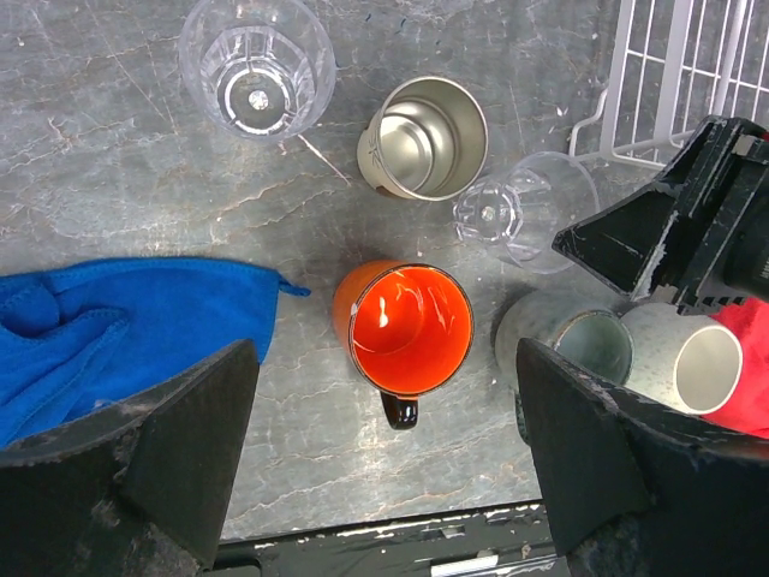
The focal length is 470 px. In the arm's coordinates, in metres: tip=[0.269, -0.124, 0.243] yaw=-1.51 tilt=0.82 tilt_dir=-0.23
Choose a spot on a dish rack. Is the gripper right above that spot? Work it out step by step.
Dish rack: at (668, 60)
Where the gripper would land: (302, 286)
Error right in the image ≈ 0.246 m
Error up in the image ≈ 0.158 m
Image right, in the arm's axes = (cos(yaw), sin(yaw)) = (cos(-1.51), sin(-1.51)) = (0.061, -0.998)
Image up, in the arm's axes = (-sin(yaw), cos(yaw)) = (0.998, 0.061)
Move = error right * image right + error up * image up = 0.246 * (0.061, -0.998) + 0.158 * (0.998, 0.061) = (0.173, -0.236) m
Goal = tip + move = (0.269, -0.124) + (0.173, -0.236) = (0.442, -0.360) m
Distance to move = sqrt(0.173^2 + (-0.236)^2) = 0.293 m
Lined up (within 0.02 m)? 0.293 >= 0.02, so no
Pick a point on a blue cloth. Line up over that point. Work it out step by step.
Blue cloth: at (97, 331)
Where the gripper would land: (302, 286)
Error right in the image ≈ -0.141 m
Error up in the image ≈ -0.025 m
Image right, in the arm's axes = (cos(yaw), sin(yaw)) = (cos(-1.51), sin(-1.51)) = (0.061, -0.998)
Image up, in the arm's axes = (-sin(yaw), cos(yaw)) = (0.998, 0.061)
Move = error right * image right + error up * image up = -0.141 * (0.061, -0.998) + (-0.025) * (0.998, 0.061) = (-0.034, 0.139) m
Goal = tip + move = (0.269, -0.124) + (-0.034, 0.139) = (0.235, 0.015) m
Distance to move = sqrt((-0.034)^2 + 0.139^2) = 0.143 m
Lined up before moving (within 0.02 m)? 0.143 >= 0.02, so no
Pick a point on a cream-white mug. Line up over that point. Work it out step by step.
Cream-white mug: at (687, 357)
Where the gripper would land: (302, 286)
Error right in the image ≈ 0.329 m
Error up in the image ≈ -0.071 m
Image right, in the arm's axes = (cos(yaw), sin(yaw)) = (cos(-1.51), sin(-1.51)) = (0.061, -0.998)
Image up, in the arm's axes = (-sin(yaw), cos(yaw)) = (0.998, 0.061)
Move = error right * image right + error up * image up = 0.329 * (0.061, -0.998) + (-0.071) * (0.998, 0.061) = (-0.051, -0.333) m
Goal = tip + move = (0.269, -0.124) + (-0.051, -0.333) = (0.218, -0.457) m
Distance to move = sqrt((-0.051)^2 + (-0.333)^2) = 0.337 m
Lined up before moving (within 0.02 m)? 0.337 >= 0.02, so no
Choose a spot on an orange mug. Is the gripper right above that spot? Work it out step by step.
Orange mug: at (401, 313)
Where the gripper would land: (302, 286)
Error right in the image ≈ 0.080 m
Error up in the image ≈ -0.025 m
Image right, in the arm's axes = (cos(yaw), sin(yaw)) = (cos(-1.51), sin(-1.51)) = (0.061, -0.998)
Image up, in the arm's axes = (-sin(yaw), cos(yaw)) = (0.998, 0.061)
Move = error right * image right + error up * image up = 0.080 * (0.061, -0.998) + (-0.025) * (0.998, 0.061) = (-0.020, -0.081) m
Goal = tip + move = (0.269, -0.124) + (-0.020, -0.081) = (0.249, -0.205) m
Distance to move = sqrt((-0.020)^2 + (-0.081)^2) = 0.083 m
Lined up (within 0.02 m)? 0.083 >= 0.02, so no
